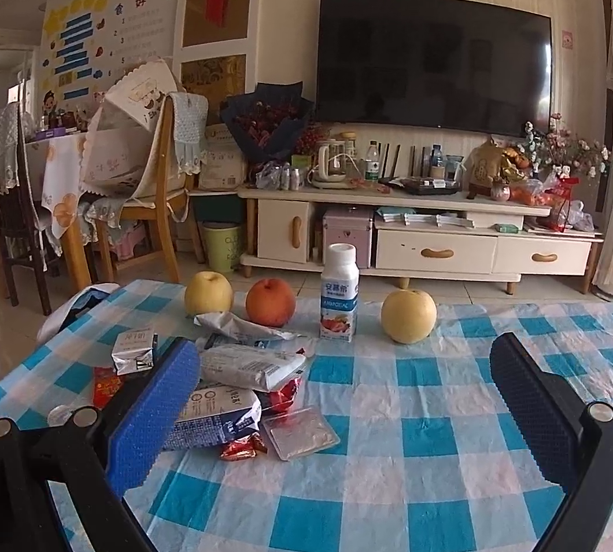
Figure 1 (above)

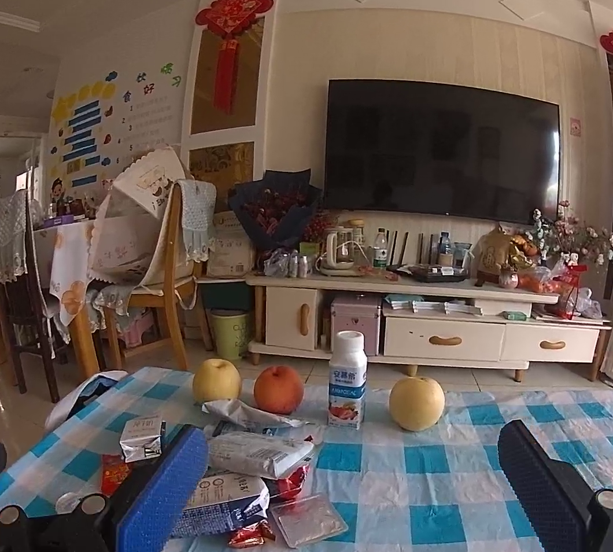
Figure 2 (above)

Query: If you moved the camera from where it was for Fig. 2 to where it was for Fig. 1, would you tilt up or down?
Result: down
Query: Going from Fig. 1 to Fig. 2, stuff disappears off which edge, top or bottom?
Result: bottom
